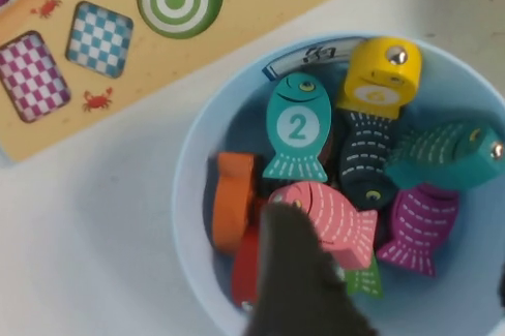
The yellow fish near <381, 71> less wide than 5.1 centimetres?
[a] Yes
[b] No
a
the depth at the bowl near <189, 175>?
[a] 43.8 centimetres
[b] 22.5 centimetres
b
